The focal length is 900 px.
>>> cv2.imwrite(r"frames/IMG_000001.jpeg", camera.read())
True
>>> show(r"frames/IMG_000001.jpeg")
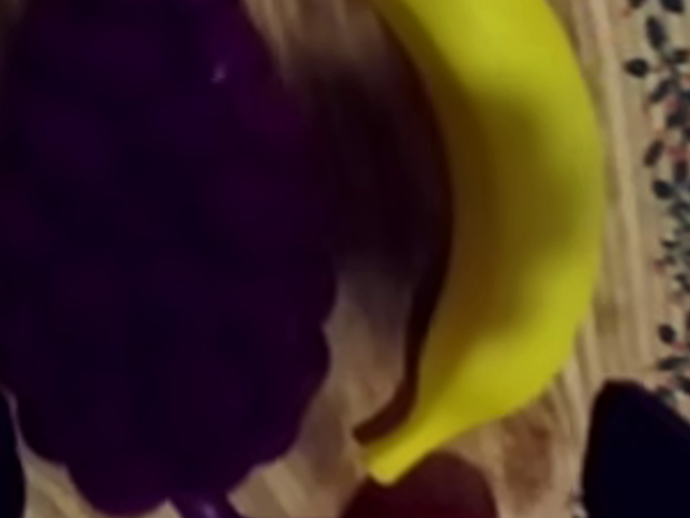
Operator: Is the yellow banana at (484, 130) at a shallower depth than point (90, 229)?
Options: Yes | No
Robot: No
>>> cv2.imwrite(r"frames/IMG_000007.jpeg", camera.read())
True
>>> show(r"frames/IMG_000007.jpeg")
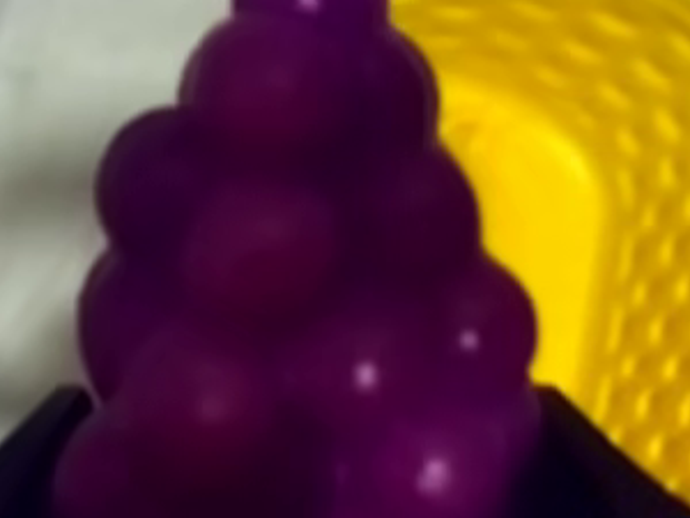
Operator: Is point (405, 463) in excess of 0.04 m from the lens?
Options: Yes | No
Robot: Yes
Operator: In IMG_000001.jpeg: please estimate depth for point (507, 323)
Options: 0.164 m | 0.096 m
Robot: 0.164 m
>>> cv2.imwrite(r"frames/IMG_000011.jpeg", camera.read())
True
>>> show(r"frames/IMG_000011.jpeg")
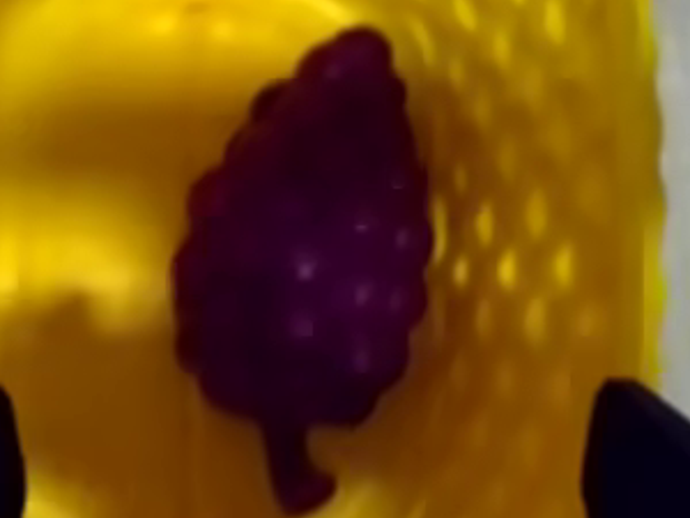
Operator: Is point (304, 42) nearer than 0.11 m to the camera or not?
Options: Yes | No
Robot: No
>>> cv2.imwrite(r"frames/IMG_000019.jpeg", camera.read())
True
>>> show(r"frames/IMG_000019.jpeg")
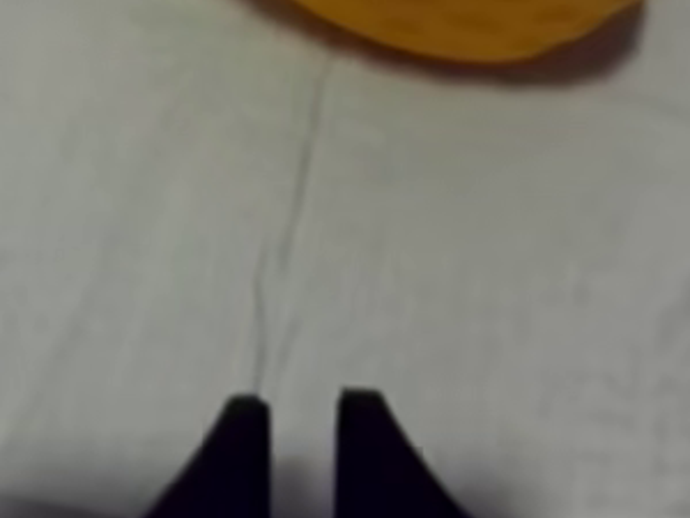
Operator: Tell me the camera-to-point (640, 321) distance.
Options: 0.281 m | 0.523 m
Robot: 0.281 m
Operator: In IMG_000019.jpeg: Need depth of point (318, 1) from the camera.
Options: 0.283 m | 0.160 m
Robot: 0.283 m
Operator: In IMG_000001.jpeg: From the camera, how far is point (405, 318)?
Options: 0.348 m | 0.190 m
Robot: 0.190 m
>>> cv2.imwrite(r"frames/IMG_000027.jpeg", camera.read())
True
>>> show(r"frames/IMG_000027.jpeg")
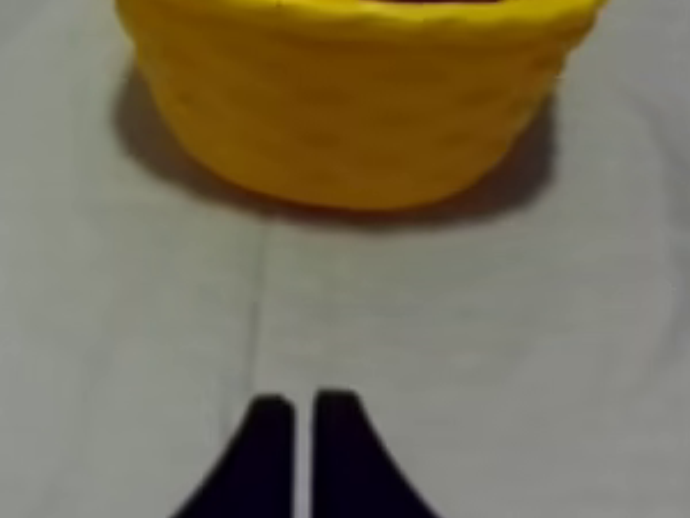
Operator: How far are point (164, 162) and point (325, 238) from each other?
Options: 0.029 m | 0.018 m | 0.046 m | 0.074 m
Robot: 0.074 m
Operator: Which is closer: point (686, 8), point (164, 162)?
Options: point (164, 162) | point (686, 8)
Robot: point (164, 162)
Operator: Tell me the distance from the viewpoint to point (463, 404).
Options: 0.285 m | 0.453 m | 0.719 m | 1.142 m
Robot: 0.285 m
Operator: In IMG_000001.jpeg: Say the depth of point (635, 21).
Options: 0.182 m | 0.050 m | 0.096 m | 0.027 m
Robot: 0.182 m
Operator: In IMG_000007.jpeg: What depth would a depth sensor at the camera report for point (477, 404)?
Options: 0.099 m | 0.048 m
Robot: 0.099 m
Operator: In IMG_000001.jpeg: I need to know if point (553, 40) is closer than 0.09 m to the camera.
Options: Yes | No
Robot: No
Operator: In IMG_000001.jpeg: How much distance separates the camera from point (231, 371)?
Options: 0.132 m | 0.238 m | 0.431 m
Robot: 0.132 m
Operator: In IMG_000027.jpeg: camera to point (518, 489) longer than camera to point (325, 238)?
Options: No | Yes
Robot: No
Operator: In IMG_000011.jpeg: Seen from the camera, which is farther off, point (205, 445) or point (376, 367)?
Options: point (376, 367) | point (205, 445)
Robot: point (205, 445)
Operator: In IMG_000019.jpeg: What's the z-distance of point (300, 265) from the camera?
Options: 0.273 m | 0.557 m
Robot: 0.273 m
